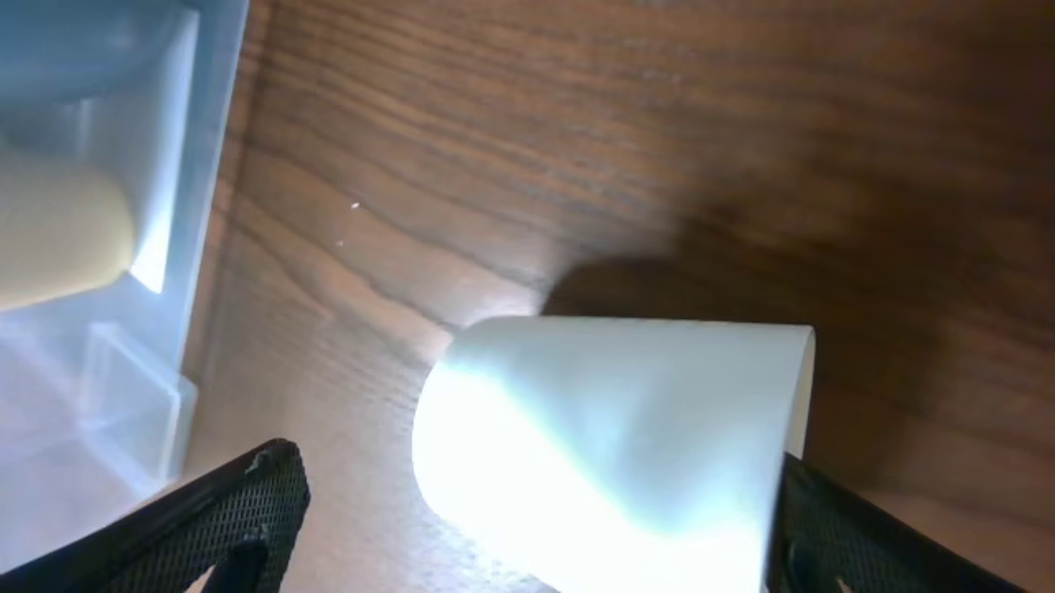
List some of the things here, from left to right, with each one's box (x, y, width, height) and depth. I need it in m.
1. clear plastic container: [0, 0, 247, 572]; 0.288 m
2. cream cylindrical object: [0, 147, 135, 164]; 0.217 m

